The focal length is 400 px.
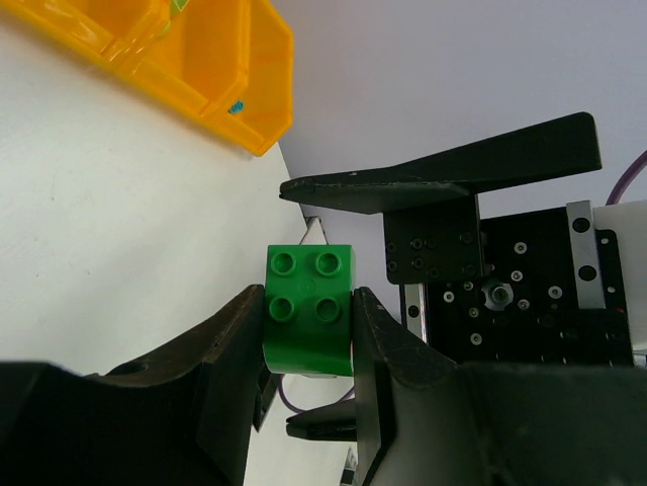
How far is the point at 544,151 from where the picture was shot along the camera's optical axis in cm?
15.1

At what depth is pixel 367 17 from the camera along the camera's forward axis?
0.562 m

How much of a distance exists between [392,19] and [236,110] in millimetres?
260

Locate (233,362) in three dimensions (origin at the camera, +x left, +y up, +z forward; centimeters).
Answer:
(2.1, -2.7, 9.4)

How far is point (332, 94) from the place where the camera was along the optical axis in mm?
644

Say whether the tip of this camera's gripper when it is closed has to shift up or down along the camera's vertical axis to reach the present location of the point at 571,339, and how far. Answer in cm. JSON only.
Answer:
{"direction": "down", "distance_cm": 2.0}

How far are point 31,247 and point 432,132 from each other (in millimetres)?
558

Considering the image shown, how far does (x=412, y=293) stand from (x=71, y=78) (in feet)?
1.100

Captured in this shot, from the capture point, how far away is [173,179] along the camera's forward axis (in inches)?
17.31

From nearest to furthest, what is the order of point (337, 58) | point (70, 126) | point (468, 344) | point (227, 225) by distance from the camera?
point (468, 344) < point (70, 126) < point (227, 225) < point (337, 58)

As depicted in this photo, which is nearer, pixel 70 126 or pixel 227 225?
pixel 70 126

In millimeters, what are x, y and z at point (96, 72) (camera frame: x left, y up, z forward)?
(203, 160, 355)

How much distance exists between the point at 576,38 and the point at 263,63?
0.417 metres

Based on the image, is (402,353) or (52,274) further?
(52,274)

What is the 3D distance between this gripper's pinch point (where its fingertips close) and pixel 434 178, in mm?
66

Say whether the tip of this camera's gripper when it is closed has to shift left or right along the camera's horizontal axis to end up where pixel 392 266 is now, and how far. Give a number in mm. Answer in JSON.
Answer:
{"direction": "right", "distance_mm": 43}

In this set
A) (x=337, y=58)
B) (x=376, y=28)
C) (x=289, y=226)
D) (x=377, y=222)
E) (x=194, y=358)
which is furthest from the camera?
(x=377, y=222)

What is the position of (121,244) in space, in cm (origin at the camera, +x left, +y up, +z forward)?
(18.8, 0.4, 37.3)

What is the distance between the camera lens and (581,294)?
16.1 cm

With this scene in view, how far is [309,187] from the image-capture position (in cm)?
14.6

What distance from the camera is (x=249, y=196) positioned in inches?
22.76

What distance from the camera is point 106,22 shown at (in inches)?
13.09

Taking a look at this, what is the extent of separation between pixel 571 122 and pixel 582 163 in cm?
1.7

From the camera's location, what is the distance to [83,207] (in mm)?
339

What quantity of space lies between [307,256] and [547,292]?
10.8 centimetres

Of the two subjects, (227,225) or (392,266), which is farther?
(227,225)

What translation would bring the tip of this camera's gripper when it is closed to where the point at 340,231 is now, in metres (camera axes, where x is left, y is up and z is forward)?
(-0.048, 0.054, 0.670)
